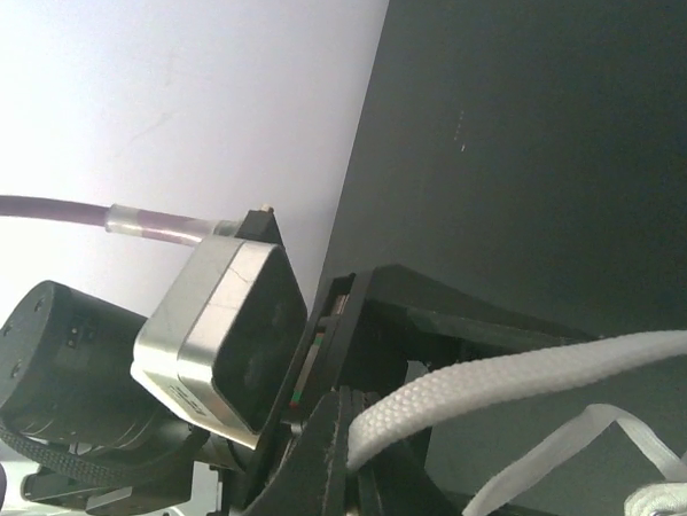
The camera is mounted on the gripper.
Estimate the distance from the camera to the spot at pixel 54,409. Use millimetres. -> ~157 millimetres
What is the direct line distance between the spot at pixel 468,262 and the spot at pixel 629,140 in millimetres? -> ~157 millimetres
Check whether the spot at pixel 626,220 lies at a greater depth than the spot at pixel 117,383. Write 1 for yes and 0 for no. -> 1
